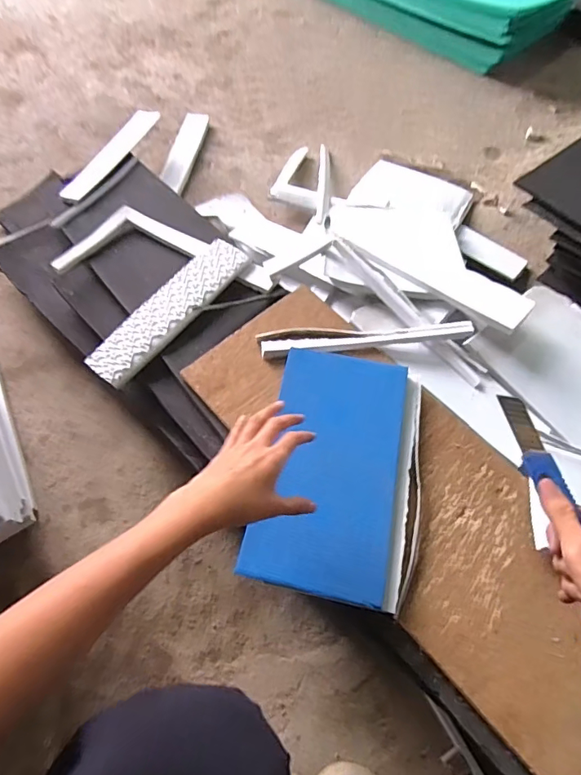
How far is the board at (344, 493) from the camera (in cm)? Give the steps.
Opposite edges: (373, 360), (314, 596)
Physical size ≈ 27.9 cm
Apparent size = sqrt((373 - 314)^2 + (596 - 360)^2) = 243 px
Focal length ≈ 490 px
Depth = focal length * physical size / apparent size = 490 * 27.9 / 243 = 56.3 cm
